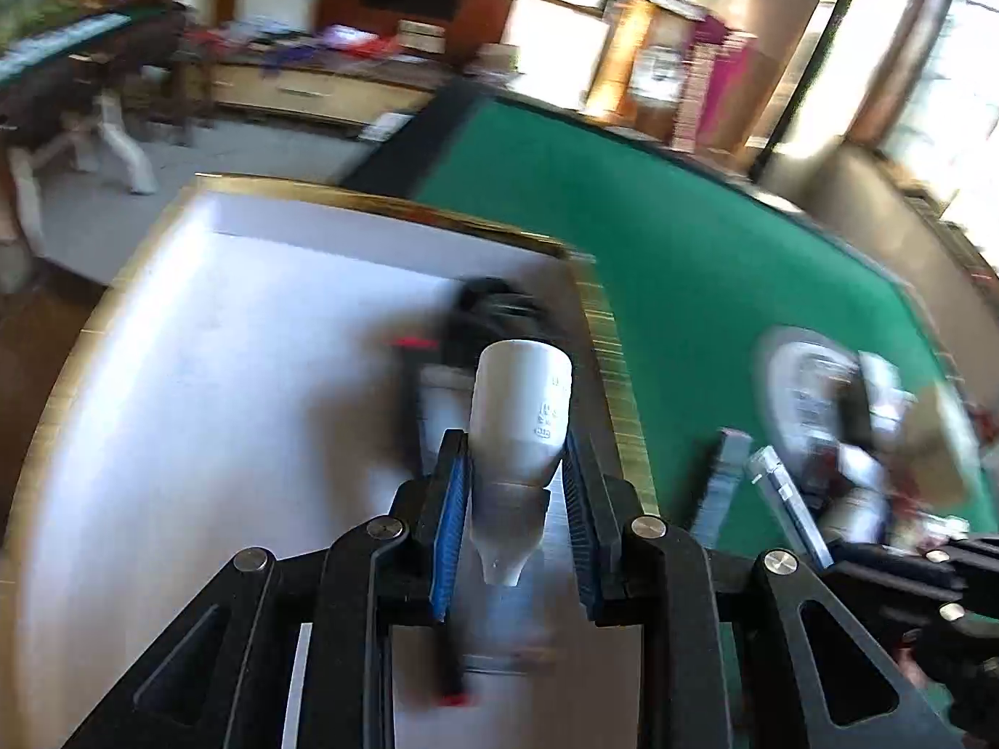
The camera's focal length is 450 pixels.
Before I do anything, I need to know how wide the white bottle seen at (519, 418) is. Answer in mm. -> ~21 mm.
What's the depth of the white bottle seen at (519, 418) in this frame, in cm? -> ~10.6 cm.
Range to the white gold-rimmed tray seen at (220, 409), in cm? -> ~17.3 cm.
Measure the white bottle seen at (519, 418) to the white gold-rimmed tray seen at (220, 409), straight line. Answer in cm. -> ~15.3 cm.
